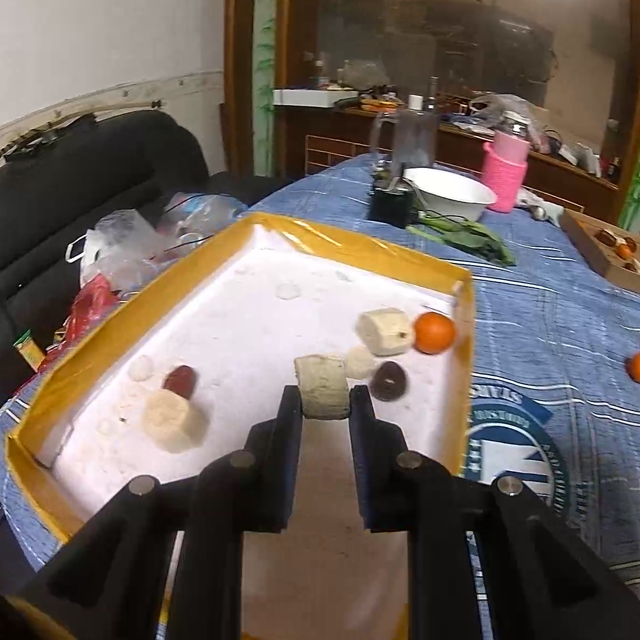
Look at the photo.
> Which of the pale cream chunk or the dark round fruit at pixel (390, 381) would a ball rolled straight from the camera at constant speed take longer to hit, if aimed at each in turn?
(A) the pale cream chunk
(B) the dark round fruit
B
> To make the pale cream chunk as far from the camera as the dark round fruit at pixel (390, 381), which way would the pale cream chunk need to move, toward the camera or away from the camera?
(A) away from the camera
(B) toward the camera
A
